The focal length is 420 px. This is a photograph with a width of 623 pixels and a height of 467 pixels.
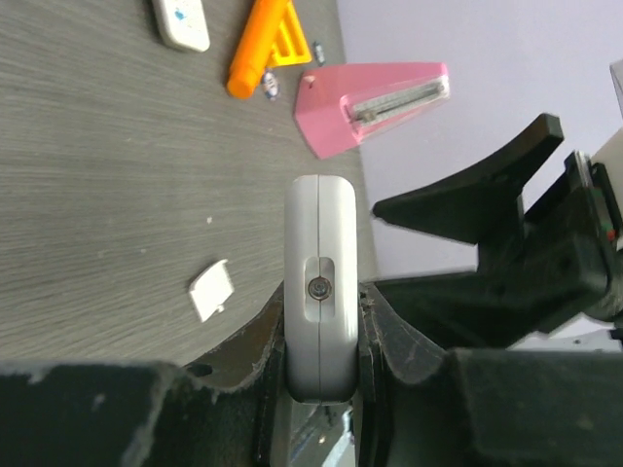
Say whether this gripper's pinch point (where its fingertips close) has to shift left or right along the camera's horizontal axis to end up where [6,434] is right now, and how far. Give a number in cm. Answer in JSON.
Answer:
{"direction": "left", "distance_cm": 2.8}

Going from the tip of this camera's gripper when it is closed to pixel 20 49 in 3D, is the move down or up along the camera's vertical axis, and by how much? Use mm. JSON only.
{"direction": "up", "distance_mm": 120}

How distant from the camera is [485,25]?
2.529 feet

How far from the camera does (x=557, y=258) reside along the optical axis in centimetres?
17.5

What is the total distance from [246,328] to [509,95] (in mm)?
818

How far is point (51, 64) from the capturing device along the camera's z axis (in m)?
0.25

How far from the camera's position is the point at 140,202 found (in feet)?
0.99

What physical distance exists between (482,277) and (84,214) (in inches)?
9.08

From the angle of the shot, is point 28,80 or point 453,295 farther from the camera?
point 28,80

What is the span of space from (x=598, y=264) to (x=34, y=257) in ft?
0.89

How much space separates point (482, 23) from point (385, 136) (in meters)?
0.27

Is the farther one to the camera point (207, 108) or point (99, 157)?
point (207, 108)

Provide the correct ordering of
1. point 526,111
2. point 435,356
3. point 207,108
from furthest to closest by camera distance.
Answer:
point 526,111, point 207,108, point 435,356

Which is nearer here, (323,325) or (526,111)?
(323,325)

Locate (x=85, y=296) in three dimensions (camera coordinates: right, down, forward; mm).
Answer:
(-132, 37, 253)

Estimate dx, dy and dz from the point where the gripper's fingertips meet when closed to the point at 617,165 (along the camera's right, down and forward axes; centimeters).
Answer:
(13.8, -5.1, 3.9)

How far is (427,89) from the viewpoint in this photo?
53.5cm

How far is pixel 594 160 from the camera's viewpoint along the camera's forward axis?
207 millimetres

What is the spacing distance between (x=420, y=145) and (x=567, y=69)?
29.1 cm

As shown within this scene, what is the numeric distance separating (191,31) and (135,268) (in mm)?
196

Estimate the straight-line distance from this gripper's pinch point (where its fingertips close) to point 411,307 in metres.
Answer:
0.08

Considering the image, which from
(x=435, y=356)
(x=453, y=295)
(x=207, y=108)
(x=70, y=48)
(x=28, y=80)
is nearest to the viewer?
(x=435, y=356)

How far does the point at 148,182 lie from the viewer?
31.2 cm

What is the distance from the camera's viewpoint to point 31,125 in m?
0.24

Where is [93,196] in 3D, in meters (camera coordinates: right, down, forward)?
(-0.134, -0.023, 0.268)

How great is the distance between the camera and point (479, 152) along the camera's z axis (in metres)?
0.79

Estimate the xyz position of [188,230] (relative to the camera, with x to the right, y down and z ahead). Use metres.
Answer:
(-0.098, -0.003, 0.344)
